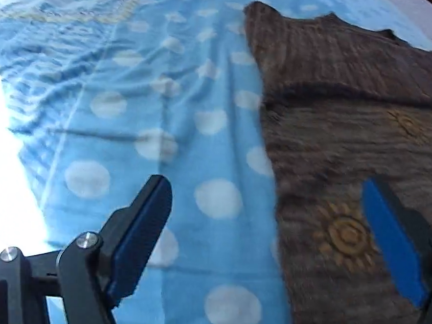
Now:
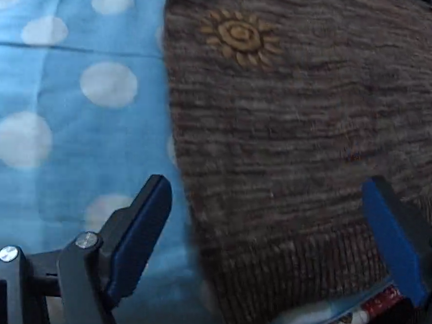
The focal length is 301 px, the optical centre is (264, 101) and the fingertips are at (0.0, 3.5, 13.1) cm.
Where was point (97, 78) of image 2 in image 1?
[221, 306]
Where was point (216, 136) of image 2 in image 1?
out of view
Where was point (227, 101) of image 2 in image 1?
[339, 313]
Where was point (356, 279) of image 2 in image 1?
out of view
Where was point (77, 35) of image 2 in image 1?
[189, 250]
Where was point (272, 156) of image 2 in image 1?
out of view
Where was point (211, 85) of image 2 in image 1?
[326, 301]
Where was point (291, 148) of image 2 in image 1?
out of view
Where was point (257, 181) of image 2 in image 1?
out of view
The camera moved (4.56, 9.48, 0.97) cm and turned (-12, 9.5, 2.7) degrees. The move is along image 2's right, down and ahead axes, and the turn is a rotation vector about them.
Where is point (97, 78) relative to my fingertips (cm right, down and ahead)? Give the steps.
Match in image 1: (221, 306)
Lens distortion: too large to triangulate
Estimated depth ≈ 14.0 cm
Right of the camera ≈ -8.8 cm
Down from the camera ≈ -1.2 cm
From the fingertips = (right, down, depth) - fingertips = (-8.8, -1.2, 14.0) - (0.0, 3.5, 13.1) = (-8.8, -4.7, 0.9) cm
Would the fingertips close on that exact spot? no
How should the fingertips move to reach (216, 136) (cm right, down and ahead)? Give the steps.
Match in image 1: out of view, so can't triangulate
Estimated depth ≈ 15.1 cm
Right of the camera = (x - centre x) × depth / focal length = (216 - 264) × 15.1 / 301 = -2.4 cm
Down from the camera = (y - centre y) × depth / focal length = (136 - 101) × 15.1 / 301 = 1.8 cm
From the fingertips = (right, down, depth) - fingertips = (-2.4, 1.8, 15.1) - (0.0, 3.5, 13.1) = (-2.4, -1.7, 2.0) cm
Would the fingertips close on that exact spot? no
